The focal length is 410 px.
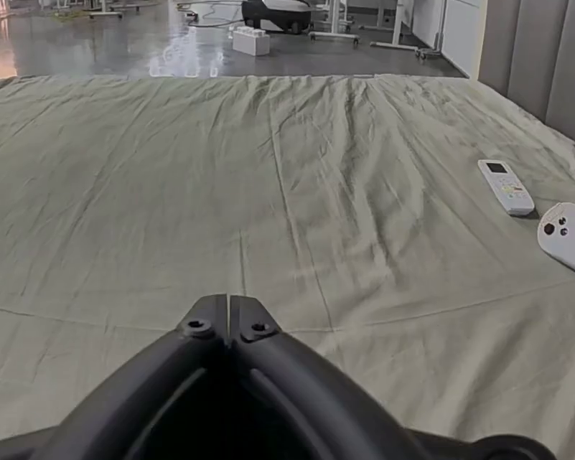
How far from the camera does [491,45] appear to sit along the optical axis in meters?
0.92

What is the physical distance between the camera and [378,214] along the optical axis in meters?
0.52

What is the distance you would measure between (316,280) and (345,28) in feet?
14.12

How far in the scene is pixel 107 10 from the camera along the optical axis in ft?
15.05

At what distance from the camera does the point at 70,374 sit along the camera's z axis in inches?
11.66

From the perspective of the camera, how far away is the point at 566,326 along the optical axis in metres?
0.37

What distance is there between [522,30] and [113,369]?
1.01 m

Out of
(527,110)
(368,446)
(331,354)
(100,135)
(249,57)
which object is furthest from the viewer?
(249,57)

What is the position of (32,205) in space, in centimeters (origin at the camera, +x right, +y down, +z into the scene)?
(-32.7, -1.7, 46.0)

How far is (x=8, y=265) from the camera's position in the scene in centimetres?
37.3

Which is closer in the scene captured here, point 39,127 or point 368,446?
point 368,446

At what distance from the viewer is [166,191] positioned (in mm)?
522

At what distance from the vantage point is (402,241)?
474 mm

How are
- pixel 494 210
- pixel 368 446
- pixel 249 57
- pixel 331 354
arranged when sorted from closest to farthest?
pixel 368 446 < pixel 331 354 < pixel 494 210 < pixel 249 57

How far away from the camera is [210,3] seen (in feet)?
16.55

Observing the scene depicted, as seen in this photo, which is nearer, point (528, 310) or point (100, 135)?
point (528, 310)

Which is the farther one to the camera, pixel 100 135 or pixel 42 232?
pixel 100 135

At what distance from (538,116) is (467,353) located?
0.68 meters

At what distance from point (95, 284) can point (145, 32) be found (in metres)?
4.20

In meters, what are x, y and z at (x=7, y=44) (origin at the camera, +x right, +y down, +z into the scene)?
(-3.079, -1.895, 3.407)

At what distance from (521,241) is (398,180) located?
0.20 meters

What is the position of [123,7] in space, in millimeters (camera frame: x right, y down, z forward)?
(-2329, -3103, 4839)

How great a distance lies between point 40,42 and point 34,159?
407.7 centimetres
